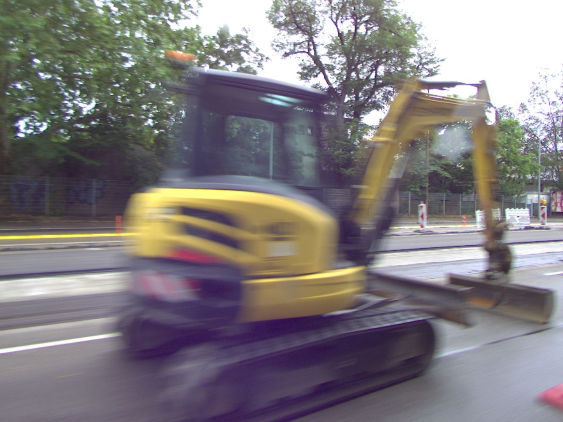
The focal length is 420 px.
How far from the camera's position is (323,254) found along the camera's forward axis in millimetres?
3216

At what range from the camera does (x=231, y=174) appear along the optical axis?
302cm

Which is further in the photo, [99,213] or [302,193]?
[99,213]

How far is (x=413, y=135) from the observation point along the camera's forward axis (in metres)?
4.66

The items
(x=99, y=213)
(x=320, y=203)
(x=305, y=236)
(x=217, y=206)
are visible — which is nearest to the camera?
(x=217, y=206)

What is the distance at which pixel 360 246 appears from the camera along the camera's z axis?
13.3 ft

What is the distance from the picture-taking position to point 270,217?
2.90 metres

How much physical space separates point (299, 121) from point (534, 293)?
4506mm

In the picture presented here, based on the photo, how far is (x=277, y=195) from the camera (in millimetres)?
2969

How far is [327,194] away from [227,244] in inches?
47.5

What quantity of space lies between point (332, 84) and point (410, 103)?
137 cm

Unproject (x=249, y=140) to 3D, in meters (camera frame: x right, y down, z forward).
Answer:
(-0.27, -0.58, 3.56)

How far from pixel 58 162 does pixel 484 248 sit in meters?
23.7

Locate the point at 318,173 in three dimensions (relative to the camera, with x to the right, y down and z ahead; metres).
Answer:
(0.34, -0.34, 3.84)

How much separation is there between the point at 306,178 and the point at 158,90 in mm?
1461

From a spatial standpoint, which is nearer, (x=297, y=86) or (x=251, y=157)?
(x=251, y=157)

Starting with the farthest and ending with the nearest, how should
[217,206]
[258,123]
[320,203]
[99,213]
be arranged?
[99,213]
[320,203]
[258,123]
[217,206]

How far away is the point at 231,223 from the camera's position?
3170 mm

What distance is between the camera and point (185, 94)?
3.33 metres

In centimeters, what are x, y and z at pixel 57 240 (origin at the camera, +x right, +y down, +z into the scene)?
(-683, 85, 1228)

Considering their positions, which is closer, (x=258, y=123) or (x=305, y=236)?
(x=305, y=236)

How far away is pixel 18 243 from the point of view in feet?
34.9

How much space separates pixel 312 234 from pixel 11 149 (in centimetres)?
2522
